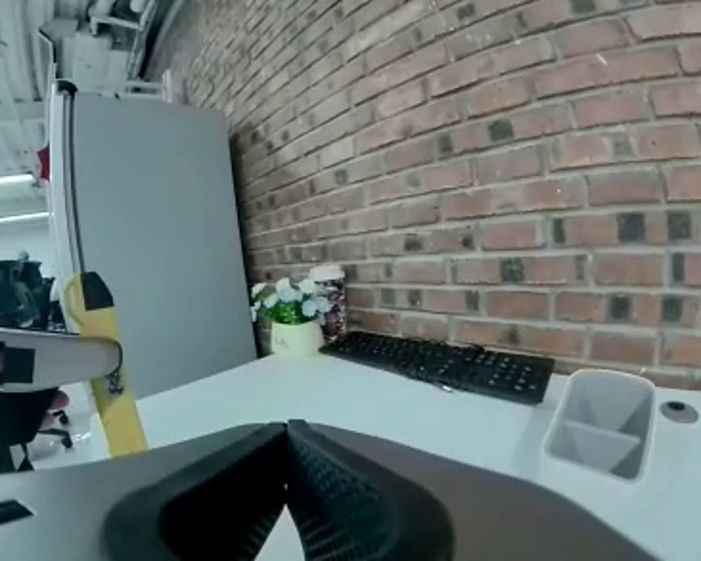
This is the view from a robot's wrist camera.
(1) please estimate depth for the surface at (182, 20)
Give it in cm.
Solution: about 109.2 cm
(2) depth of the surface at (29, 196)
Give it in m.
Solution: about 2.113 m
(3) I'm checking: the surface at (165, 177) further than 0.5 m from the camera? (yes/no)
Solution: yes
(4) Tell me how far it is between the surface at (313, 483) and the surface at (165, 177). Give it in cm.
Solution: about 86.6 cm
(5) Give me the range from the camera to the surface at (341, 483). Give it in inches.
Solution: about 2.8 in
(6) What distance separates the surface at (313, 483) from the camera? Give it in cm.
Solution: about 8.3 cm
